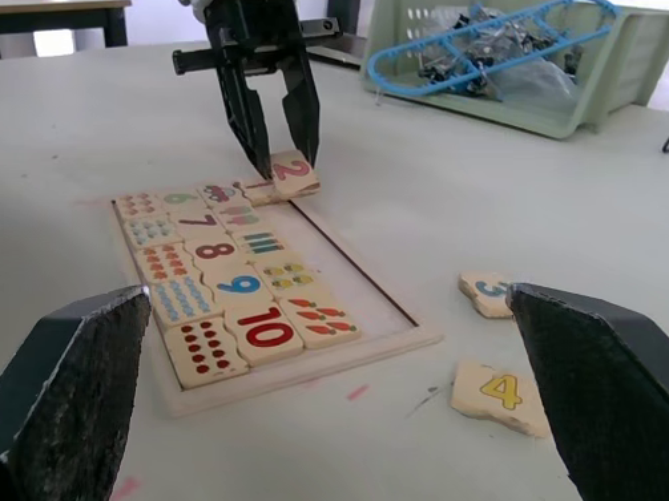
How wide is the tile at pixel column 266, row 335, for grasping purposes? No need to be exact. 3 cm
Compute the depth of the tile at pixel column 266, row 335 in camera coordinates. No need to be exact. 23 cm
